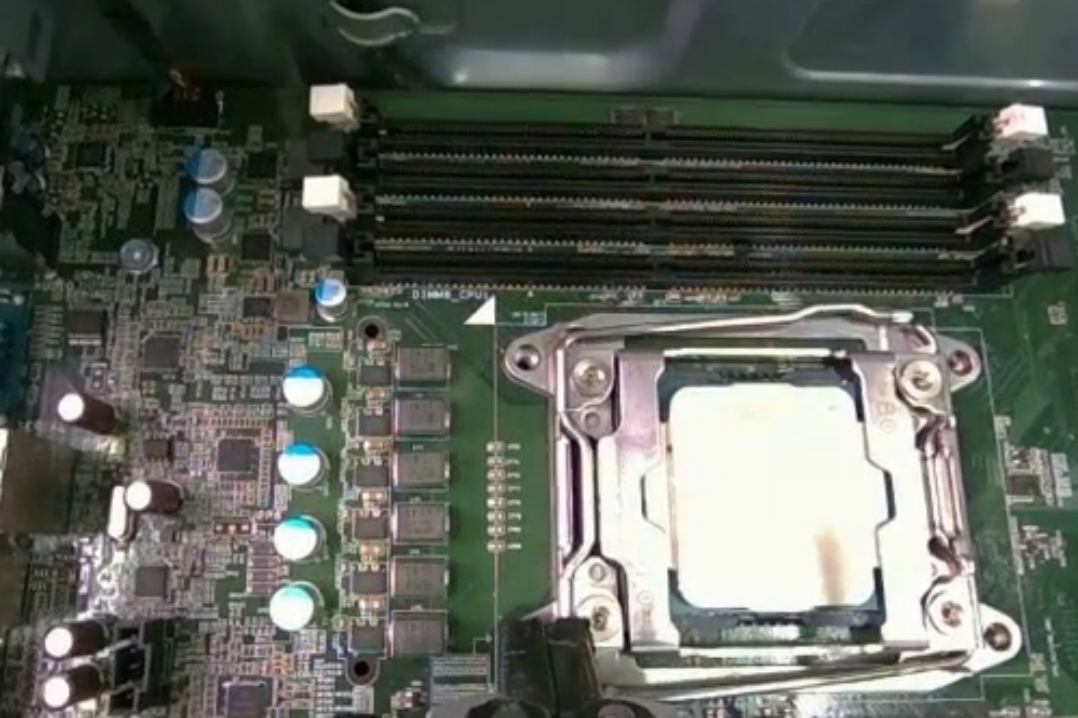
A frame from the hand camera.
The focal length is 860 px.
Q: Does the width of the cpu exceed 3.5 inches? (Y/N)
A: N.
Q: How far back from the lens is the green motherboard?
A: About 6.8 inches.
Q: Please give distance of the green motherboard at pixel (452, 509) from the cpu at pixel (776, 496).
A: About 2.5 inches.
